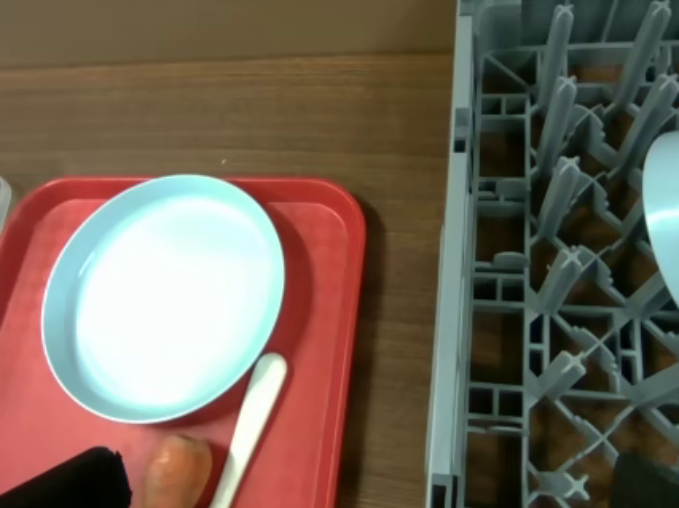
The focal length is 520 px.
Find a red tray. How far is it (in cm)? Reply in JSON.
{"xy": [10, 429], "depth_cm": 36.9}
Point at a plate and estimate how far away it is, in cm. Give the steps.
Position in the image: (166, 284)
Edge pixels: (68, 393), (257, 204)
Apparent size = sqrt((257 - 68)^2 + (393 - 204)^2) = 267 px
Actual size: about 18.3 cm
Depth = focal length * actual size / apparent size = 520 * 18.3 / 267 = 35.6 cm
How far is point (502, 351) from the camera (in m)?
0.33
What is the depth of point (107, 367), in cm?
36.6
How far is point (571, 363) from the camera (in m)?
0.23
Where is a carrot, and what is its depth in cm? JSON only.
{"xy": [180, 464], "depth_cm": 30.1}
